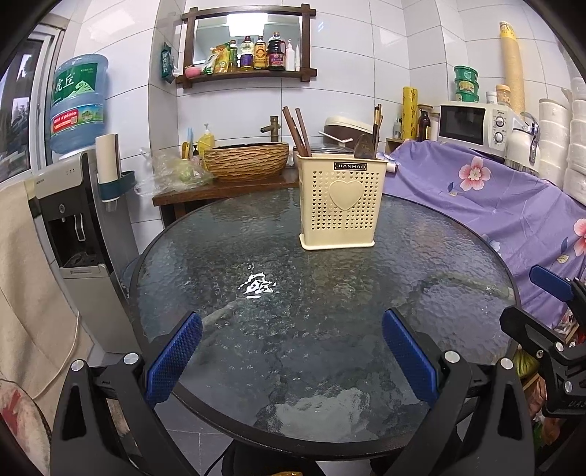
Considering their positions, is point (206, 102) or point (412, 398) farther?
point (206, 102)

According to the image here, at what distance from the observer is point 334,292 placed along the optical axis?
0.944ft

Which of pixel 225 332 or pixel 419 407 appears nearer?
pixel 419 407

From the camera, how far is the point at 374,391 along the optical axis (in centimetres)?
16.0

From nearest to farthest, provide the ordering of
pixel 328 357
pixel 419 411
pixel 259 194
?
pixel 419 411 → pixel 328 357 → pixel 259 194

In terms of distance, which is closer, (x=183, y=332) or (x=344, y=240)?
(x=183, y=332)

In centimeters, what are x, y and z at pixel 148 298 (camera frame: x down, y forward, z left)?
(7.4, 26.6, 20.6)

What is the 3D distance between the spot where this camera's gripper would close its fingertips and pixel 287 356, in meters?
0.10

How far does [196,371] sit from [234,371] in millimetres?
39

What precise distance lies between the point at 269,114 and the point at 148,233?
896mm

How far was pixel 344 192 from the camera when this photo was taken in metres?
0.34

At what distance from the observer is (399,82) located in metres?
1.09

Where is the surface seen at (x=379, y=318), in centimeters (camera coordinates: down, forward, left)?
(8.5, 24.2, -10.3)

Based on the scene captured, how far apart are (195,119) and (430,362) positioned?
1.36 metres

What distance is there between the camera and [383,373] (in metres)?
0.18

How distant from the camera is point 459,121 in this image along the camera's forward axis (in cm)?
75.3

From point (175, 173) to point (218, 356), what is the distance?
0.82m

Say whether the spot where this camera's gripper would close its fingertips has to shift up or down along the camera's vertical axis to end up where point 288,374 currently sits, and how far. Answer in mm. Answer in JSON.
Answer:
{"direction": "down", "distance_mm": 83}

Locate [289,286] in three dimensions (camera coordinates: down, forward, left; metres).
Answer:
(0.054, 0.300, 0.004)

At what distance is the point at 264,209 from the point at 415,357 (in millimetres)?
546

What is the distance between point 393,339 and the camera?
9.3 centimetres

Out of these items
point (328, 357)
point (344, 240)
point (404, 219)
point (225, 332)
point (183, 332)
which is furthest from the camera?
point (404, 219)

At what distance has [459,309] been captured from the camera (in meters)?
0.24

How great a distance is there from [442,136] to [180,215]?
4.440 ft

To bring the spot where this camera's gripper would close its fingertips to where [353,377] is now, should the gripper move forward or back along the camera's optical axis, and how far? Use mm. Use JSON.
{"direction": "forward", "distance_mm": 45}

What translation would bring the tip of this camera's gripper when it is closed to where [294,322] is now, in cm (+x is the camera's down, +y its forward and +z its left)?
(5.0, 11.2, -0.2)

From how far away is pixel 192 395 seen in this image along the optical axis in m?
0.15
